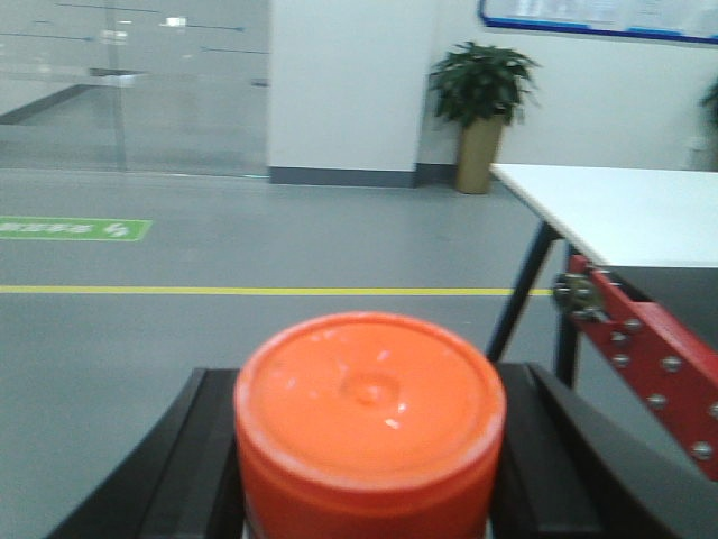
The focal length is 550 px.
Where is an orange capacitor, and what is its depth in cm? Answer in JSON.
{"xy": [371, 394], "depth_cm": 8.9}
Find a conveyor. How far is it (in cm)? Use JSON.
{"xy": [657, 353], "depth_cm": 66.7}
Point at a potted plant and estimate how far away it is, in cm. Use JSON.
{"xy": [480, 97], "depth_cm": 356.2}
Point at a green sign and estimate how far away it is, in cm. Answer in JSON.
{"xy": [73, 228], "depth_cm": 270.2}
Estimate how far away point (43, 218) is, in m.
2.79
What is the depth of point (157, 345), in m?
1.87
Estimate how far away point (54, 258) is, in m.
2.40
